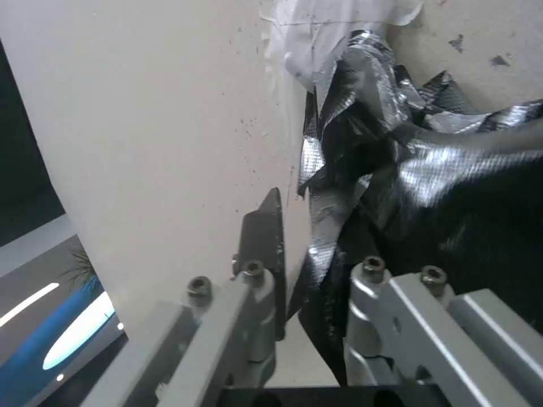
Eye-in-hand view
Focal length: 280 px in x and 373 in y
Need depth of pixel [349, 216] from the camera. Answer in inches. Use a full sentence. The distance between the lens and pixel [349, 216] is 4.5 in.
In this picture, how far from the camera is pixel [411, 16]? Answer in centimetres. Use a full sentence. From the lens, pixel [411, 16] is about 12.5 cm away.
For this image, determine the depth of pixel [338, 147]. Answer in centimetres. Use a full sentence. From the viewpoint of this photo, pixel [338, 147] is 11.7 cm away.
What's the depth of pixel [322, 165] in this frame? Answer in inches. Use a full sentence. Looking through the camera, pixel [322, 165] is about 4.9 in away.
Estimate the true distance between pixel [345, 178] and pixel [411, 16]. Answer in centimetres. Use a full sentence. The actual distance between pixel [345, 178] and pixel [411, 16] is close to 6.5 cm.
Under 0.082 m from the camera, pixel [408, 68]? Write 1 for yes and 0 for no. 0
